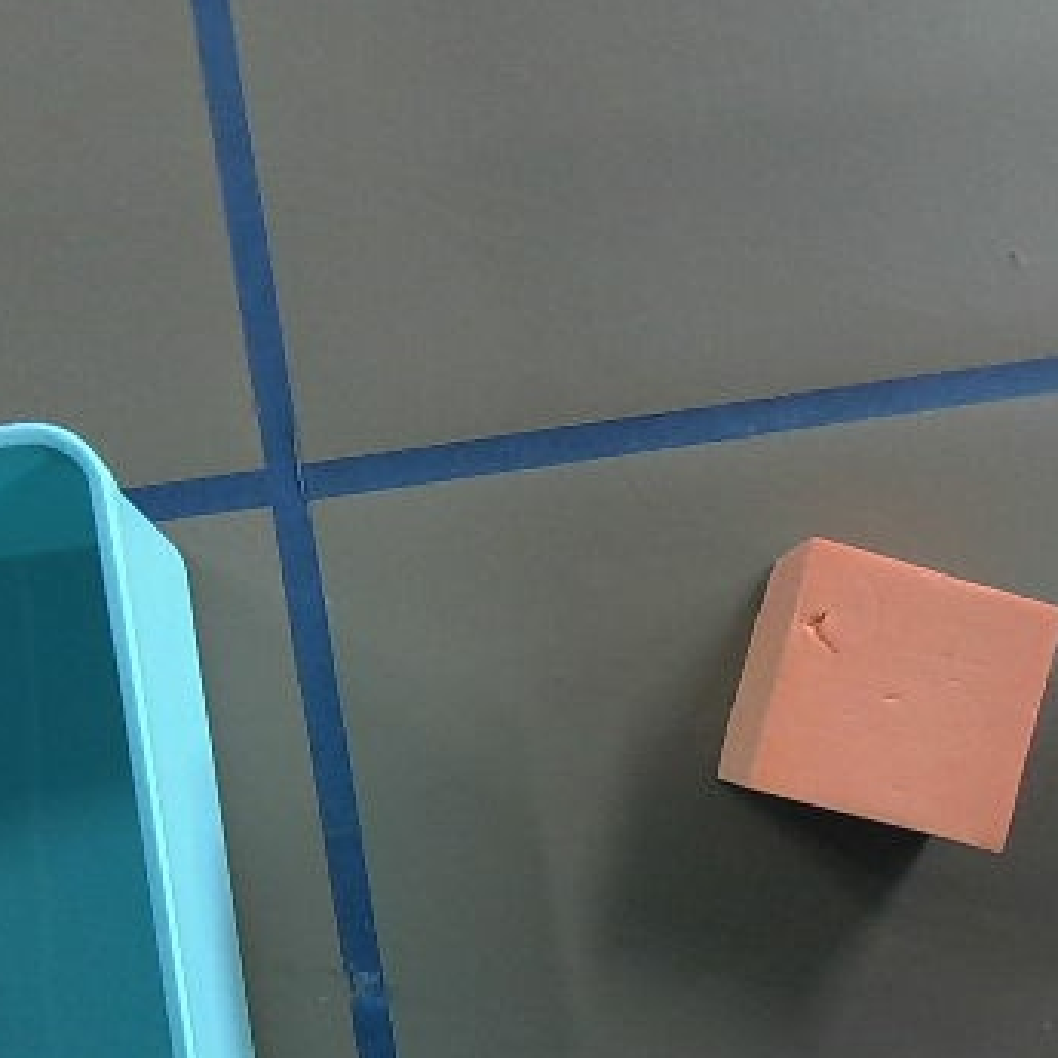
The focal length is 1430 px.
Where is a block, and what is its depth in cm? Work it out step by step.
Position in the image: (890, 685)
Edge pixels: (859, 813), (923, 567)
Size in pixels = √((923 − 859)² + (813 − 567)²) = 254 px
Actual size ≈ 6.0 cm
Depth = focal length × actual size ÷ size in pixels = 1430 × 6.0 ÷ 254 = 33.8 cm
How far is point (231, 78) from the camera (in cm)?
38.0
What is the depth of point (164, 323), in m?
0.378
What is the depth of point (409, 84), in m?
0.384
